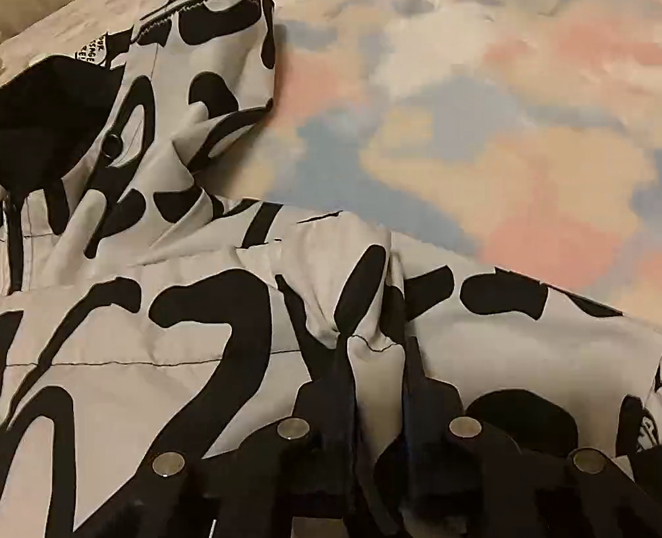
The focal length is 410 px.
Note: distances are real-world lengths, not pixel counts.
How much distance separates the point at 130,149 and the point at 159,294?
103 millimetres

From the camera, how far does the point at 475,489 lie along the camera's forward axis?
2.52 inches

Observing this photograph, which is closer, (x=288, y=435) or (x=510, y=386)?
(x=288, y=435)

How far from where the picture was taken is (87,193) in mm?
213

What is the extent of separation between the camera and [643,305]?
5.45 inches

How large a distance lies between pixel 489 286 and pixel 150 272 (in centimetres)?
15.1

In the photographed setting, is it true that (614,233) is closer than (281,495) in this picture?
No

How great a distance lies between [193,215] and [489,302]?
143 millimetres

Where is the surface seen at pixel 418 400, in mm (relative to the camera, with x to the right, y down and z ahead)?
(20, 31, 92)

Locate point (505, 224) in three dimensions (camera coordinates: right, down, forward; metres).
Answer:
(0.081, -0.020, 0.177)

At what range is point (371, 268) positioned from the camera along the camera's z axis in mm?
134

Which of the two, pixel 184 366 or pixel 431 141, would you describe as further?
pixel 431 141

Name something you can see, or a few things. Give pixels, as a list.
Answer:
- bed (556, 97)

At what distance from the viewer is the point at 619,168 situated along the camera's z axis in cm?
18.0

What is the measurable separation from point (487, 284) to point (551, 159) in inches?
4.06

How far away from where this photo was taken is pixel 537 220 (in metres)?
0.175

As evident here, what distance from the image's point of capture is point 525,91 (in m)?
0.227

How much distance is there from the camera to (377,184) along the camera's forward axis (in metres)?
0.205
